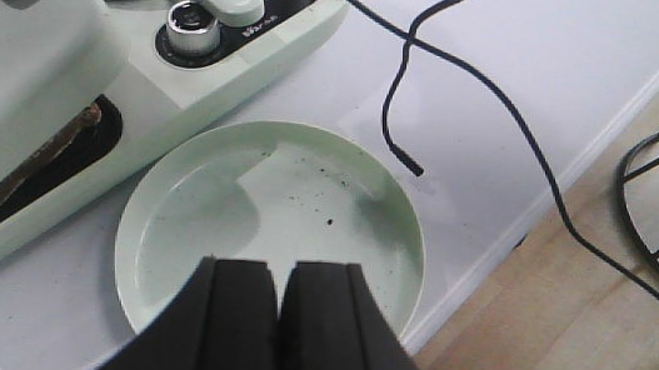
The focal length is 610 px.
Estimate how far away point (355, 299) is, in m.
0.099
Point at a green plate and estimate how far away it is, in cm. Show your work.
Location: (279, 194)
Opposite edges: (120, 225), (419, 229)
Span in the image = sqrt((419 - 120)^2 + (229 - 225)^2) = 299 px
Real span: about 18.2 cm
Distance = focal length * real span / span in the image = 610 * 18.2 / 299 = 37.1 cm
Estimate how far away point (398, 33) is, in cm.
49.9
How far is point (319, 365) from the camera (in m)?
0.083
